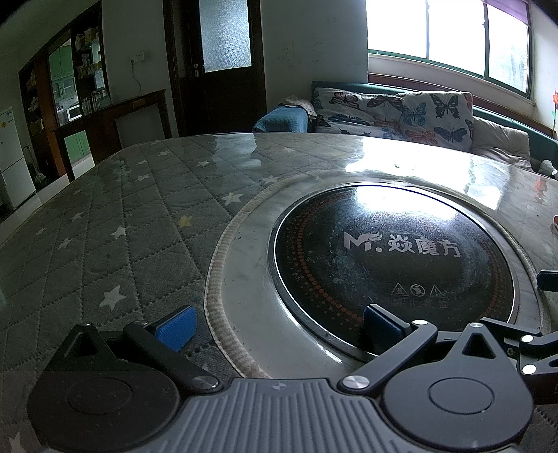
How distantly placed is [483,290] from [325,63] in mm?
1971

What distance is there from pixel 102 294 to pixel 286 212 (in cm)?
19.2

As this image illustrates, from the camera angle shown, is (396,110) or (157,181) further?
(396,110)

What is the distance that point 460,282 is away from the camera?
0.17 metres

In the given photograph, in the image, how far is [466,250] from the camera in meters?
0.20

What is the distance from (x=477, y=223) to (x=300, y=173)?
234mm

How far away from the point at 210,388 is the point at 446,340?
8.9 centimetres

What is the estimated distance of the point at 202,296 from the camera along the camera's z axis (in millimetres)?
174

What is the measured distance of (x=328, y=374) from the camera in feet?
0.43

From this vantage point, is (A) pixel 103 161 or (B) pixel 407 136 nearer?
(A) pixel 103 161

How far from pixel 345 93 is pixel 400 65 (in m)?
1.02

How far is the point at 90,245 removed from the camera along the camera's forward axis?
23.1 cm

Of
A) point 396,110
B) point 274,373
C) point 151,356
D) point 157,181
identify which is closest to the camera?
point 151,356

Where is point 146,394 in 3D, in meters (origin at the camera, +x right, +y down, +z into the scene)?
(-0.036, 0.040, 0.054)

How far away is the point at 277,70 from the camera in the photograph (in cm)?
165.8

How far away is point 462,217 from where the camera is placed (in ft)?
0.81

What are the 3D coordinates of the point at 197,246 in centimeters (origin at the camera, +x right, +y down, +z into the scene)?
(-7.3, 0.1, 21.9)

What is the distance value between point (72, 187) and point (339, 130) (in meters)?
1.44

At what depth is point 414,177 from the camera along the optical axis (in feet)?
1.04

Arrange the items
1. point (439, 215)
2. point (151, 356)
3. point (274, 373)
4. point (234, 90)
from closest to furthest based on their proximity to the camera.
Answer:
point (151, 356) < point (274, 373) < point (439, 215) < point (234, 90)

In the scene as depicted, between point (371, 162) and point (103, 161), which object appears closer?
point (371, 162)

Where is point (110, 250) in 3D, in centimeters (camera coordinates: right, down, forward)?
(-17.3, 0.5, 22.1)

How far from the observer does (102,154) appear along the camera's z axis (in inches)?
93.68
